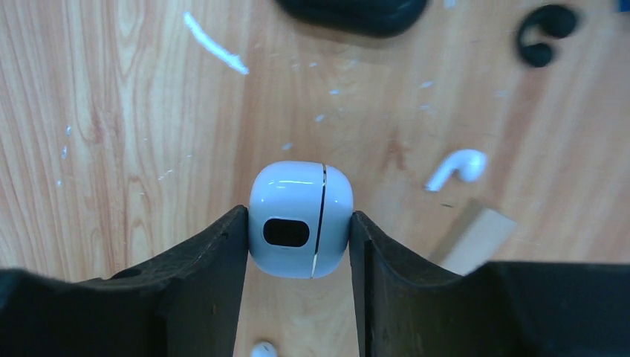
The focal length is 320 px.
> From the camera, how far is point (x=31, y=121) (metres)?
0.141 m
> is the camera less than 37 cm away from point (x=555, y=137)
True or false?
True
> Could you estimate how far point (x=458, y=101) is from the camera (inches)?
6.3 in
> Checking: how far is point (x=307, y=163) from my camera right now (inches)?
5.4 in
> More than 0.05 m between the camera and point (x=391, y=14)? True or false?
True
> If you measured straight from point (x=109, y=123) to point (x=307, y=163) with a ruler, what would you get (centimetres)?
9.3 cm
